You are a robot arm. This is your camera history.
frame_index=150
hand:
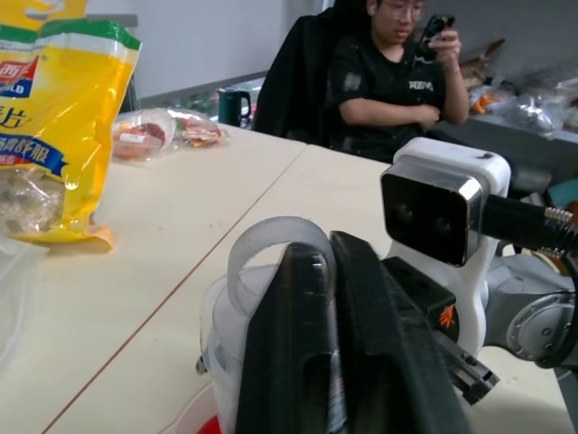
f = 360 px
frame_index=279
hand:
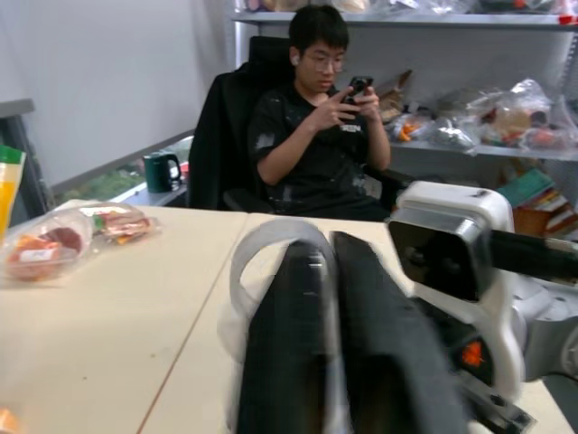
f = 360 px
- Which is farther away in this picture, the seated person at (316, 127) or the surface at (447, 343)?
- The seated person at (316, 127)
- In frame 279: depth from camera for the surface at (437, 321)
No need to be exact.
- Around 164 mm
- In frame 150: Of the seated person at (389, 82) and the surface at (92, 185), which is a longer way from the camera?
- The seated person at (389, 82)
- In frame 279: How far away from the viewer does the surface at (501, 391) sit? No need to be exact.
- Around 165 mm
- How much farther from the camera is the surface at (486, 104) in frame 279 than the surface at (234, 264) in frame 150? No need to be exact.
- 1319 mm
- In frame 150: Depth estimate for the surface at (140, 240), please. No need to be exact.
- Around 427 mm
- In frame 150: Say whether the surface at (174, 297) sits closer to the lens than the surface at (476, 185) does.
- No
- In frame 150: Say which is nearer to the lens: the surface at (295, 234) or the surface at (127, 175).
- The surface at (295, 234)
